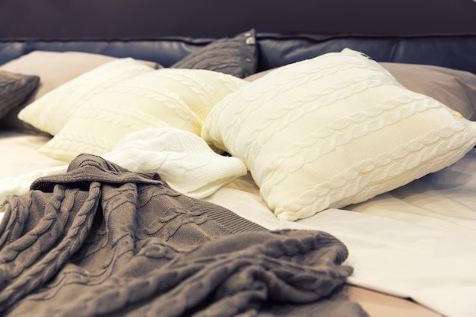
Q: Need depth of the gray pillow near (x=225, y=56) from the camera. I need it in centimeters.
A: Around 216.2 centimeters.
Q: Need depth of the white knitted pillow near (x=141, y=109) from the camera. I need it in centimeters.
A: Around 187.8 centimeters.
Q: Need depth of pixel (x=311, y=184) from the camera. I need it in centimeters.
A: Around 154.1 centimeters.
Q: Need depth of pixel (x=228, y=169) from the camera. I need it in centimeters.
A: Around 164.8 centimeters.
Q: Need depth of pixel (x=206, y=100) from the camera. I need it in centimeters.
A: Around 191.7 centimeters.
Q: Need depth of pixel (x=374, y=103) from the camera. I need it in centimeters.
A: Around 157.5 centimeters.
